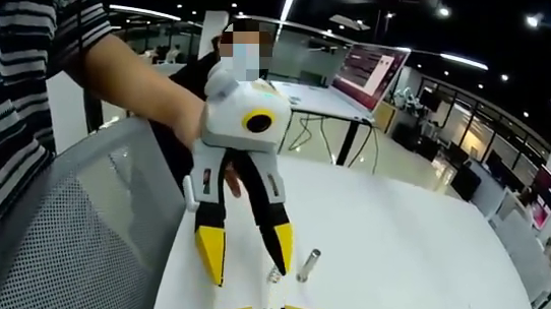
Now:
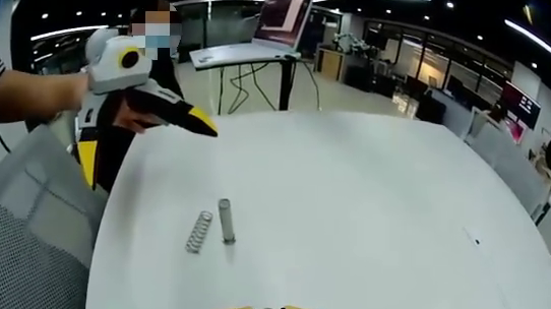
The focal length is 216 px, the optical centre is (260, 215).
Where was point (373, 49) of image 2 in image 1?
[425, 109]
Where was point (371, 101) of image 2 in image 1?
[413, 162]
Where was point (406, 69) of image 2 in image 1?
[451, 135]
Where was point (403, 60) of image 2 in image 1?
[450, 125]
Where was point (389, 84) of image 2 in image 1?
[433, 147]
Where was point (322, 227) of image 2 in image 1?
[368, 283]
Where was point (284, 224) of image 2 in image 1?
[342, 274]
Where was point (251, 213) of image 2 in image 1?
[319, 260]
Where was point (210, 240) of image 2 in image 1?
[286, 274]
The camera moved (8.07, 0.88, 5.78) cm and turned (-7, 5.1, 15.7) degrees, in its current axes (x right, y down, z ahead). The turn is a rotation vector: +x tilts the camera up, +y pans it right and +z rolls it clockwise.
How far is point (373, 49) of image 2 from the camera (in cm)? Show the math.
Match in image 1: (425, 109)
Lens distortion: too large to triangulate
Depth by eye ≈ 307.8 cm
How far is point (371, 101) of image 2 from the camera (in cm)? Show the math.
Match in image 1: (413, 162)
Lens distortion: too large to triangulate
Depth by eye ≈ 323.6 cm
